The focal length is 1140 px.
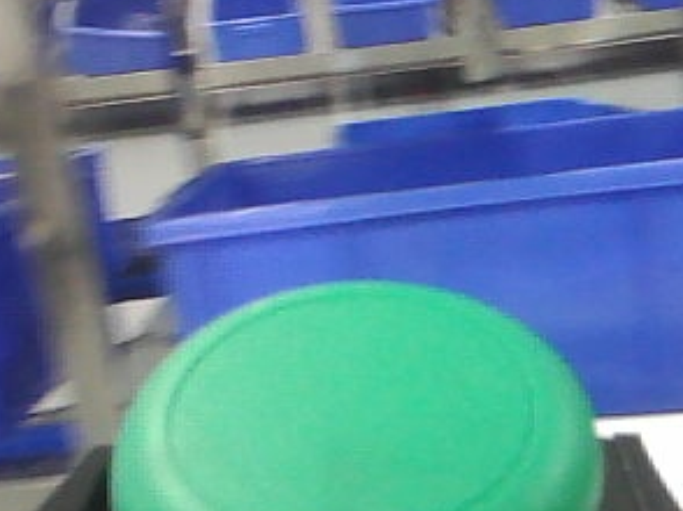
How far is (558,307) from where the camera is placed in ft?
2.455

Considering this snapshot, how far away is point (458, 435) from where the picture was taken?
8.5cm

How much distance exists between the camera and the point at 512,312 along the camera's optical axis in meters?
0.750

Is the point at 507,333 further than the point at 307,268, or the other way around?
the point at 307,268

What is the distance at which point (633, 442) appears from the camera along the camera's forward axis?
0.108 metres

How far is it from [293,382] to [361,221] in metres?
0.643

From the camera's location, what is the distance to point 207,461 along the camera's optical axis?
83 millimetres

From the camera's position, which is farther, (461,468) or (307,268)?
(307,268)

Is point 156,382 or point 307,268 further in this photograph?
point 307,268

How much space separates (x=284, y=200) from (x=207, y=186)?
0.475 feet

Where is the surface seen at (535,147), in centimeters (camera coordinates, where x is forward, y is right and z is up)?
(104.8, 17.8, 9.9)

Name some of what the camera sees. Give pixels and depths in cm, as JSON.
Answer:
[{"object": "green button", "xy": [356, 454], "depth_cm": 8.3}]

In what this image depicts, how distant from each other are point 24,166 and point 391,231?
0.768 ft

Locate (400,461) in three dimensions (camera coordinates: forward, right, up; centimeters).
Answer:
(8.3, 0.4, -1.5)

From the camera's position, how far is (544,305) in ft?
2.453

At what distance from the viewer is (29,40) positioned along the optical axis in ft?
2.300

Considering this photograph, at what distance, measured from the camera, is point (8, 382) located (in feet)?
2.753
